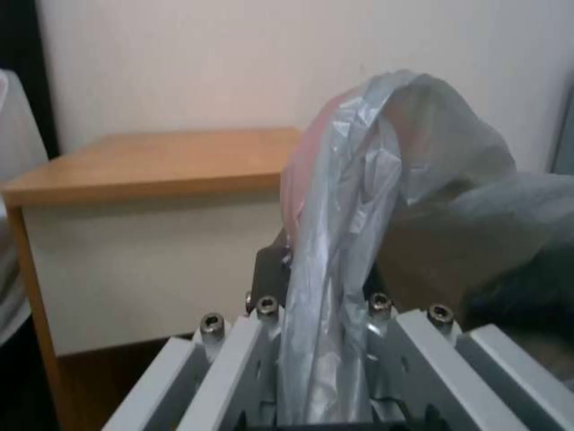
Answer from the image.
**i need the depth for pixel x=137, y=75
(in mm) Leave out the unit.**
573

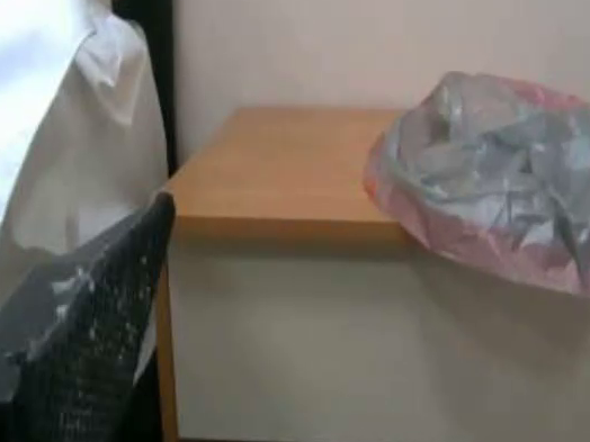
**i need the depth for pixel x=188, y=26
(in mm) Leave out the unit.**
736

